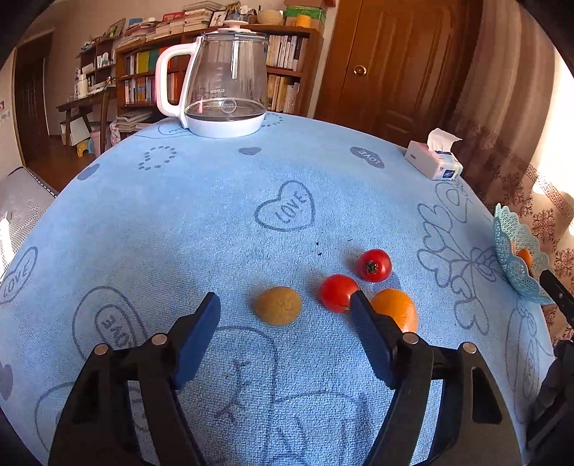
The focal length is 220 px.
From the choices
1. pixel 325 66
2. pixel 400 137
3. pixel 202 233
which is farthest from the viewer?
pixel 400 137

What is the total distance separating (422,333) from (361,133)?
45.7cm

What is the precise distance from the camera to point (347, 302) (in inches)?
5.45

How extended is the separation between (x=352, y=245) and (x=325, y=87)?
4.234ft

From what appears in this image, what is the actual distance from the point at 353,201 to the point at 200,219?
0.173 m

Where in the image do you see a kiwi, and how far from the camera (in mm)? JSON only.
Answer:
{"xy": [278, 305], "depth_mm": 128}

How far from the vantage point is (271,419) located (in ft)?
0.301

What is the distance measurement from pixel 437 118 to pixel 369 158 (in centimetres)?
114.8

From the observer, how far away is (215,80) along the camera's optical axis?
27.5cm

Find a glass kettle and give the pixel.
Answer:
(225,82)

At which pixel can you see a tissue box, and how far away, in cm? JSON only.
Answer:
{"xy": [434, 161], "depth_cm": 35.0}

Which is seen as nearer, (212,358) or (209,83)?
(212,358)

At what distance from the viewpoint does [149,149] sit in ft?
0.844

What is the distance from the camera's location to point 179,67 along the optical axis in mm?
1022

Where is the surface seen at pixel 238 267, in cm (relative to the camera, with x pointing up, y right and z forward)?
(-2.4, -3.5, 16.4)

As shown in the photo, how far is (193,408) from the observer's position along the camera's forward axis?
3.44 inches

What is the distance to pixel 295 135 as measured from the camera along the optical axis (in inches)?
14.56

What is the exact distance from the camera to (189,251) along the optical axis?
6.48 inches

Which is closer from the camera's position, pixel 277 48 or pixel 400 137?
pixel 277 48

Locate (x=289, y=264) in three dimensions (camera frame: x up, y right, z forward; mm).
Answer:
(-23, 3, 175)
